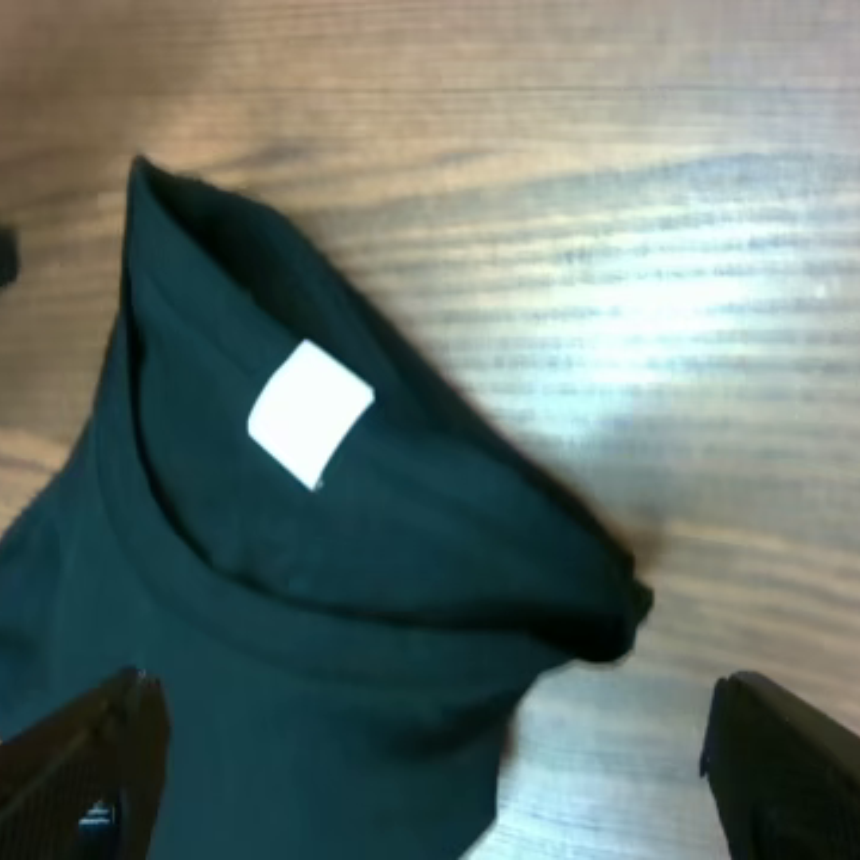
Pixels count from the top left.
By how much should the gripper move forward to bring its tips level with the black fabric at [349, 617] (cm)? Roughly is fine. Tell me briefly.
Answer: Approx. 15 centimetres.
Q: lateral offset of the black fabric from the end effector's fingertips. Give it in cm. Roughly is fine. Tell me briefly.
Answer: Best guess: 3 centimetres left.
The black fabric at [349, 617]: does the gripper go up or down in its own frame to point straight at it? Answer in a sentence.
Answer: It's down.
